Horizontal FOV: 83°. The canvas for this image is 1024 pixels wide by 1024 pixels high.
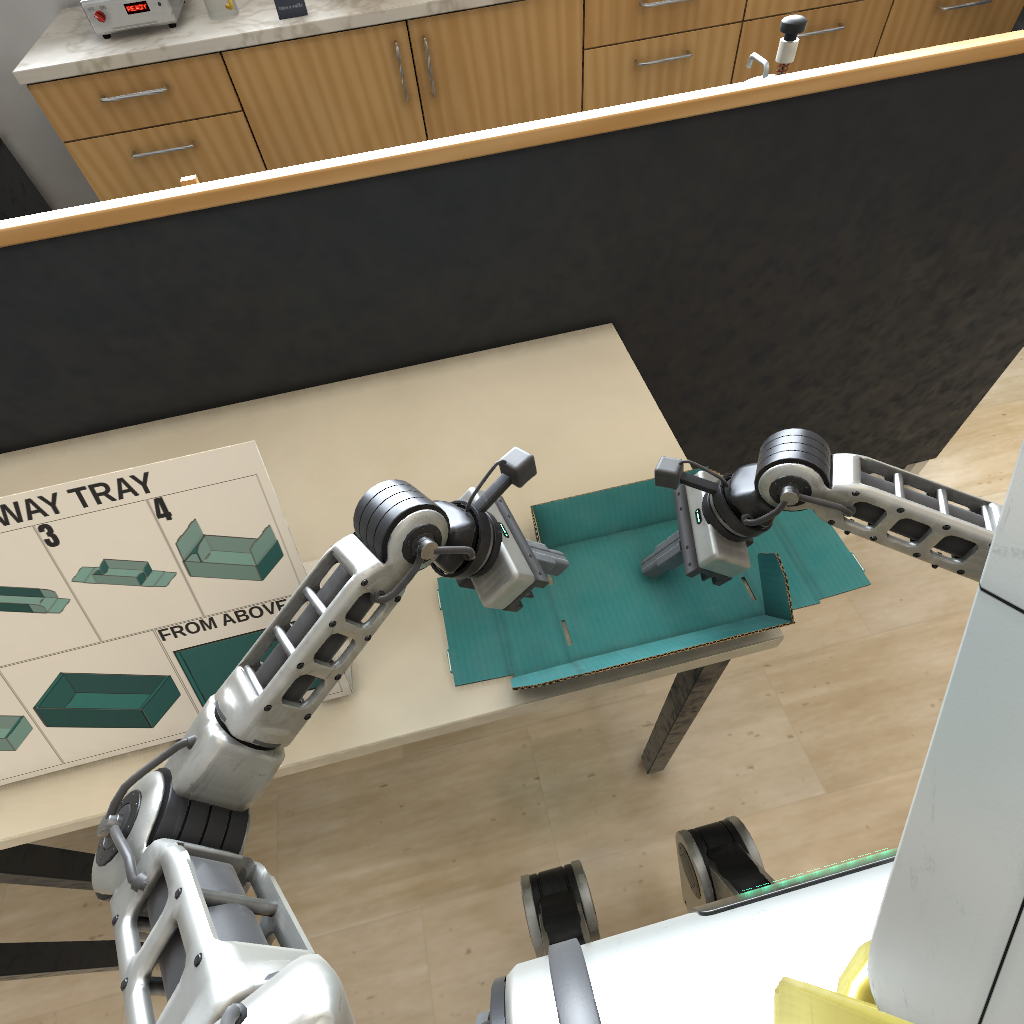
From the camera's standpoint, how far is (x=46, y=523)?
1.722 ft

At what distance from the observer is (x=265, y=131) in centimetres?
203.4

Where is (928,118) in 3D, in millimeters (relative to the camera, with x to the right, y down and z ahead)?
(606, -573, 846)

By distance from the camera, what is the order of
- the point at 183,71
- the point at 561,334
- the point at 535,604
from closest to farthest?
the point at 535,604, the point at 561,334, the point at 183,71

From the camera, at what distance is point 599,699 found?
1.424 meters

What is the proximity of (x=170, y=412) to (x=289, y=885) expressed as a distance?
101.1 cm

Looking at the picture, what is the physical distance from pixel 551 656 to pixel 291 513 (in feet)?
1.372

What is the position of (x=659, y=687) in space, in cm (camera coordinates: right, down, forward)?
(36.3, 43.2, 142.9)

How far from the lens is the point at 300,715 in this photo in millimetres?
452

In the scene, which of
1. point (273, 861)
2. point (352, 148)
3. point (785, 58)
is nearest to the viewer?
point (785, 58)

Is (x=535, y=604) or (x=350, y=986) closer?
(x=535, y=604)

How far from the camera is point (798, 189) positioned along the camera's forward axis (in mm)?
888

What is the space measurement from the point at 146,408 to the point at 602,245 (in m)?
0.762

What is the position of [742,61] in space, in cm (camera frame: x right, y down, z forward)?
(87.4, -170.9, 220.5)

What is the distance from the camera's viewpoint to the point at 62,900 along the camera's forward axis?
4.140 feet

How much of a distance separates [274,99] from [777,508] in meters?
2.261

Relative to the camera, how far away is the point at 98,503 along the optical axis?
526 mm

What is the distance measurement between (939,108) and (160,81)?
217.6cm

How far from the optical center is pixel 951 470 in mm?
1737

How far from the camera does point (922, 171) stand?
91.2 cm

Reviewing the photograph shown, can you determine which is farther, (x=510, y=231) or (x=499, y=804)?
(x=499, y=804)

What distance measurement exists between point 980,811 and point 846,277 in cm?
116.0
